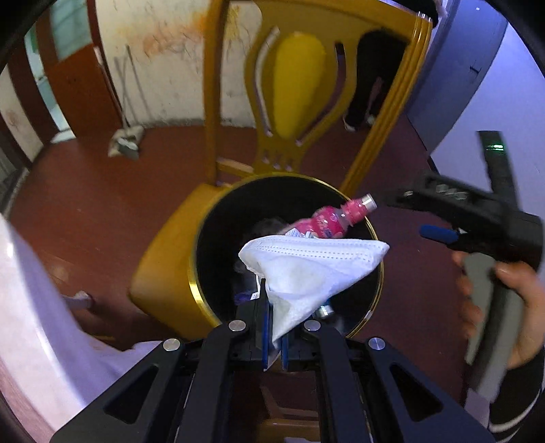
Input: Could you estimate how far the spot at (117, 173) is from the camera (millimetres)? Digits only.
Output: 1115
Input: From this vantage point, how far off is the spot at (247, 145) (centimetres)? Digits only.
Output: 131.1
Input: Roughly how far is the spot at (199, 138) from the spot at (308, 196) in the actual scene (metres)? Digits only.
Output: 1.264
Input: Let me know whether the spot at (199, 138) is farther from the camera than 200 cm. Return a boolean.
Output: False
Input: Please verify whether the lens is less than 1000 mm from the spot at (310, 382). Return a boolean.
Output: True
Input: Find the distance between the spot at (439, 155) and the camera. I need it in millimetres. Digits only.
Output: 1412
